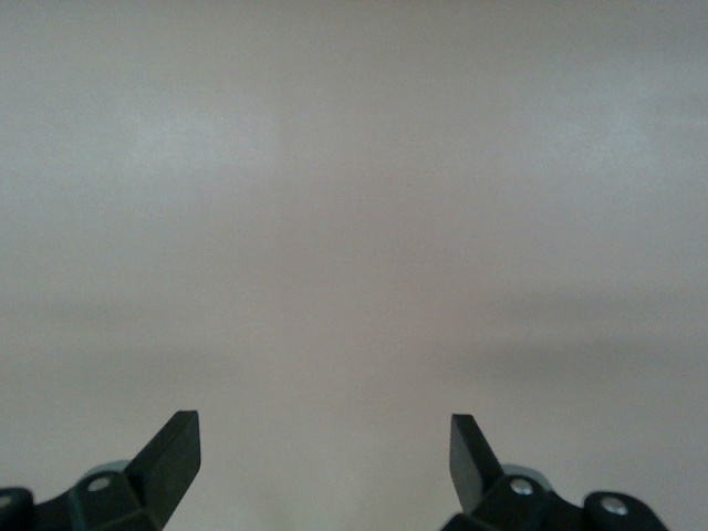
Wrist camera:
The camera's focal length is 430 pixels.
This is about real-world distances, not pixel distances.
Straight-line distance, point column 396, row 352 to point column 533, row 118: 340 millimeters.
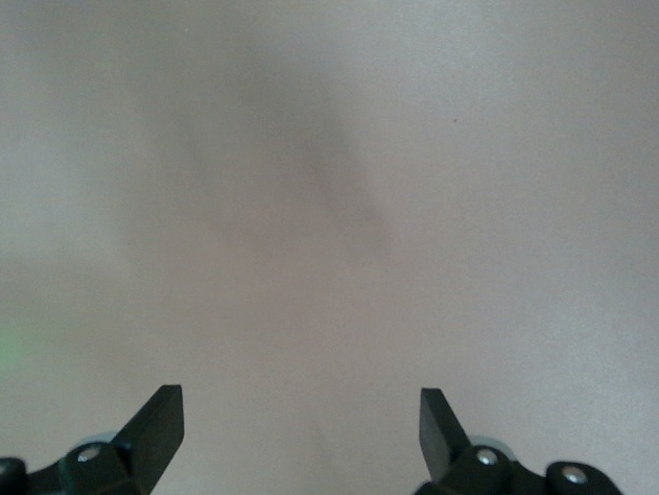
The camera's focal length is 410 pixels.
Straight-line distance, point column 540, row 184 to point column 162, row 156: 309 millimeters.
